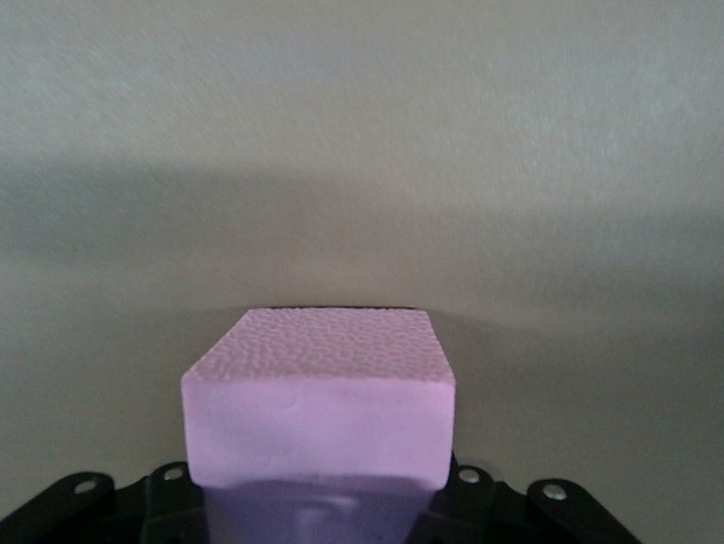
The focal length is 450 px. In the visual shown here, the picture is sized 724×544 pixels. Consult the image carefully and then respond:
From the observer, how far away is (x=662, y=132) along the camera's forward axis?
139 mm

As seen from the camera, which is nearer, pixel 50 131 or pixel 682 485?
pixel 50 131

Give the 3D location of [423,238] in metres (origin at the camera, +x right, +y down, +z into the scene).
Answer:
(0.020, -0.011, 0.148)

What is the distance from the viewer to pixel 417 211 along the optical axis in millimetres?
146

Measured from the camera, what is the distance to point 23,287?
156mm

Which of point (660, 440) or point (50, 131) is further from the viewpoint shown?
point (660, 440)

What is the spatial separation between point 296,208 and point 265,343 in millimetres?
48

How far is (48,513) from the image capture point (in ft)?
0.31

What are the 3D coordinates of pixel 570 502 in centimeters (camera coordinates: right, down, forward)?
(4.7, 5.2, 10.1)

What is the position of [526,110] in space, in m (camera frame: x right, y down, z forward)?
(0.051, -0.050, 0.138)

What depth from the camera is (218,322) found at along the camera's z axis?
15.7cm

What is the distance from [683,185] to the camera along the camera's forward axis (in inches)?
5.62

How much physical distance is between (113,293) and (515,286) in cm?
13.8

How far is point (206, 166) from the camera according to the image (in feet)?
0.47

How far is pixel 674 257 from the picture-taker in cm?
14.8

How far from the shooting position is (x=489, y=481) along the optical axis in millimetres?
111

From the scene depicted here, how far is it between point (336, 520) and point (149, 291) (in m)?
0.10

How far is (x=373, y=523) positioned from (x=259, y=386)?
0.140 ft

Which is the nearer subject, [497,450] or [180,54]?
[180,54]

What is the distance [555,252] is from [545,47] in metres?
0.06

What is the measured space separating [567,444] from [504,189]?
97 millimetres
